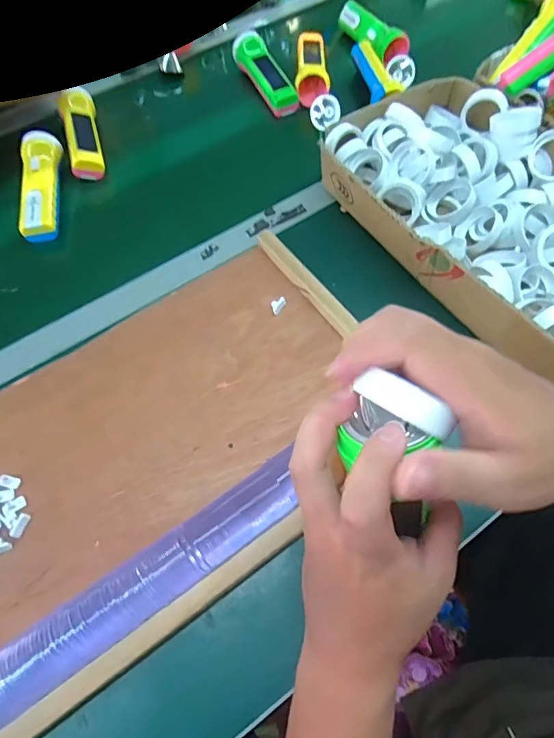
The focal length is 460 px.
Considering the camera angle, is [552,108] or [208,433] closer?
[208,433]

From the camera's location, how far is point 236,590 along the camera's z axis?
1.267 feet

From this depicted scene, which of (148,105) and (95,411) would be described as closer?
(95,411)

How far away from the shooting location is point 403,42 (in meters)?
0.72

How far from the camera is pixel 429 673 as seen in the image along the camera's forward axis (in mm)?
536

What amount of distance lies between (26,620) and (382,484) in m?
0.34

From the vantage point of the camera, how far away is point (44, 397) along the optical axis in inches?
18.51

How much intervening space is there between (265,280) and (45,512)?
32.5 cm

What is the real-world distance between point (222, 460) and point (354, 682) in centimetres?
23.6

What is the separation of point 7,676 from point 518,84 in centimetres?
76.5

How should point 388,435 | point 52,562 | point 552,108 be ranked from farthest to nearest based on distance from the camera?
point 552,108 → point 52,562 → point 388,435

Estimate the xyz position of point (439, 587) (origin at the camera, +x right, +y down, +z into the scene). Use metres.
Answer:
(0.082, 0.111, 0.232)

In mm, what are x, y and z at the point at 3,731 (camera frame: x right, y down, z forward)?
(-193, 256, 323)

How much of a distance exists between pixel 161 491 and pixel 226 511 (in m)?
0.09

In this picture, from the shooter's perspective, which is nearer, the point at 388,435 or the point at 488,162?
the point at 388,435

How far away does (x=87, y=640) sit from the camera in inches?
13.22

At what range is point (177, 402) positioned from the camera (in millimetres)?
463

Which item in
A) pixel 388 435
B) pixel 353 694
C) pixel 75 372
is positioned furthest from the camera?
pixel 75 372

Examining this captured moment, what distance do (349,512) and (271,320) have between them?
0.34 meters

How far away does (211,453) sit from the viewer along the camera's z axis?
43.7 centimetres

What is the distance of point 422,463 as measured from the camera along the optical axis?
0.19 metres

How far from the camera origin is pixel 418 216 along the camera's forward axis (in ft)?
1.77

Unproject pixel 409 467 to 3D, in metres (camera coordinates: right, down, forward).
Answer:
(0.053, 0.039, 0.184)
